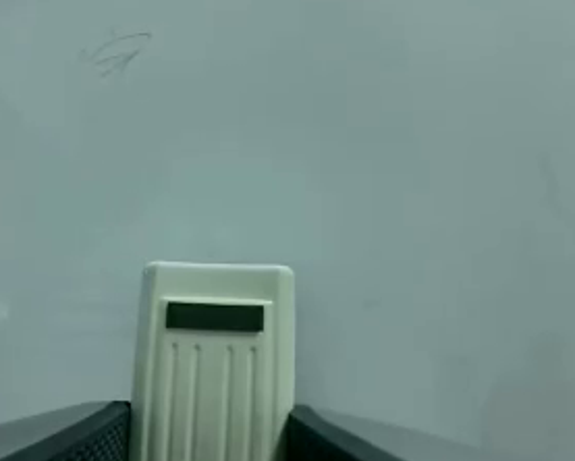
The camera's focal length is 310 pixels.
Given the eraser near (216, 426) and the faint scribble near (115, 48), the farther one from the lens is the faint scribble.
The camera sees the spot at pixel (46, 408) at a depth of 12 centimetres.
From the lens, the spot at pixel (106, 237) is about 15 centimetres away.
